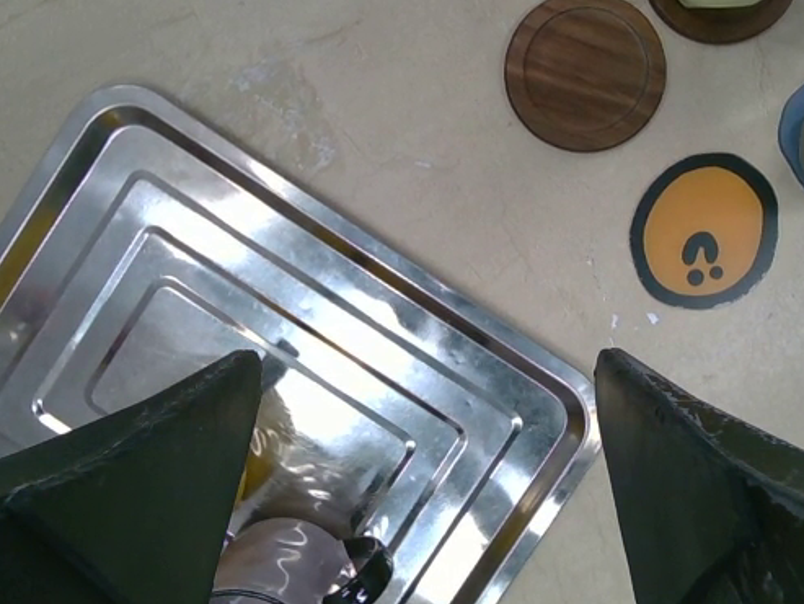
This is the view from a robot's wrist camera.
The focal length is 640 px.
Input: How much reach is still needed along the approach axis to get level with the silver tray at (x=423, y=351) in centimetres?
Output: 12.3 centimetres
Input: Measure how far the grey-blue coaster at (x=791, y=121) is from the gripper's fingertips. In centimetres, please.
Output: 30.3 centimetres
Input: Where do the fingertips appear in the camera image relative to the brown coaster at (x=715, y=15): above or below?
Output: below
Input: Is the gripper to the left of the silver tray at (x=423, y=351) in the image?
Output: no
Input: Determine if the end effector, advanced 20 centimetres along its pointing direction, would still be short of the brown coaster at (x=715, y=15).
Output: yes
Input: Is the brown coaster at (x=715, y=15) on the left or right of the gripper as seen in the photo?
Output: right
